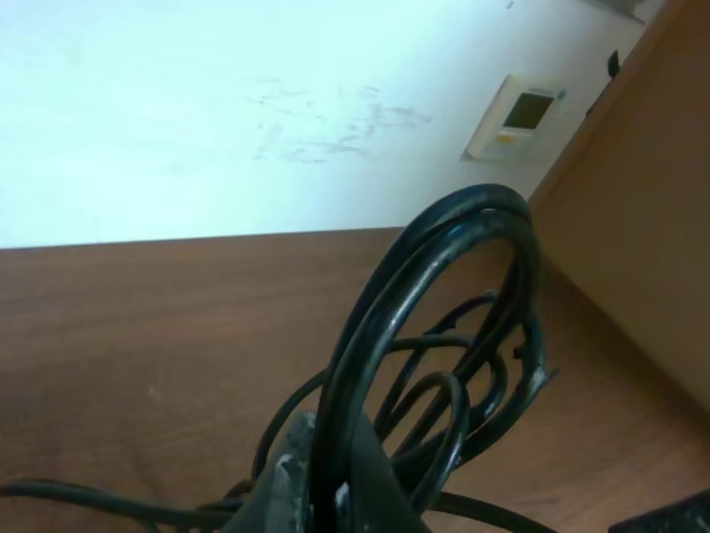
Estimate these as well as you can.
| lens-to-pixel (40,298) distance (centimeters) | 43.9 |
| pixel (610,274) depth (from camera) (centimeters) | 80.8 |
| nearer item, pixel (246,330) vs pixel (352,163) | pixel (246,330) |
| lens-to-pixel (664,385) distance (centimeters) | 70.8 |
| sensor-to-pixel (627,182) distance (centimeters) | 77.6 |
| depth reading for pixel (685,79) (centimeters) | 70.1 |
